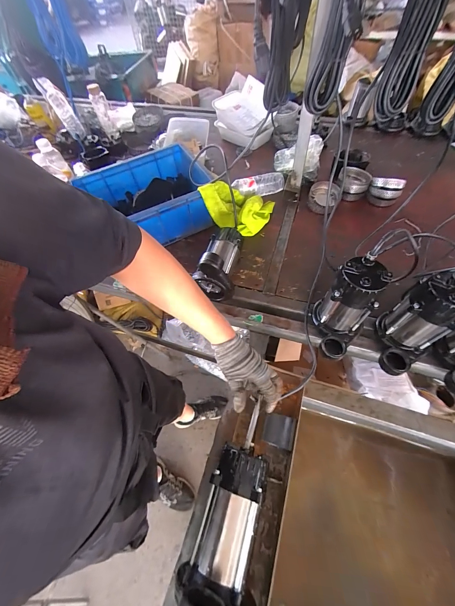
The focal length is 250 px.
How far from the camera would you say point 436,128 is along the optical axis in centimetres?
95.0

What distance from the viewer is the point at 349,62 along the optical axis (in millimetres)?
1766

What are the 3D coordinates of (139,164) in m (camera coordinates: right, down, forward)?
(-0.292, -0.461, 0.818)

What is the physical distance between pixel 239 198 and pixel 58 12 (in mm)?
828

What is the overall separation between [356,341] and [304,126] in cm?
57.2

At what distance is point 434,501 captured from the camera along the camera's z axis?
1.839ft

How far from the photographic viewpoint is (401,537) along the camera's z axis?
54.8cm

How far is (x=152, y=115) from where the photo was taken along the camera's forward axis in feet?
3.768

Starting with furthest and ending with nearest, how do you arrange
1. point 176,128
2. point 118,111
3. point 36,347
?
1. point 118,111
2. point 176,128
3. point 36,347

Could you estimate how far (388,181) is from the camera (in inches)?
30.02

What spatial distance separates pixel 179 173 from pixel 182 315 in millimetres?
678

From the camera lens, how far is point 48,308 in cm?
21.7

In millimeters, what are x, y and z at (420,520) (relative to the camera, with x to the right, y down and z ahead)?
(434, 490, 553)

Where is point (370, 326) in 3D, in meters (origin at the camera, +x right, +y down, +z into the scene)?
(0.365, 0.059, 0.626)

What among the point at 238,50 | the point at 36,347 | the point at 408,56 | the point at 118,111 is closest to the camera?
the point at 36,347

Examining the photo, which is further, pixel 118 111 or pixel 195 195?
pixel 118 111

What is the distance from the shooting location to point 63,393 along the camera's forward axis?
218 mm

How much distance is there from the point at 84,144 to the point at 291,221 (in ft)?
3.119

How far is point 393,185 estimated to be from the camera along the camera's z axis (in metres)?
0.765

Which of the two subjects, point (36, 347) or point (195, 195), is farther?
point (195, 195)

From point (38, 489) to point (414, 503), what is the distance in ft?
2.505

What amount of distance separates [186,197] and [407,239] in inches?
21.55
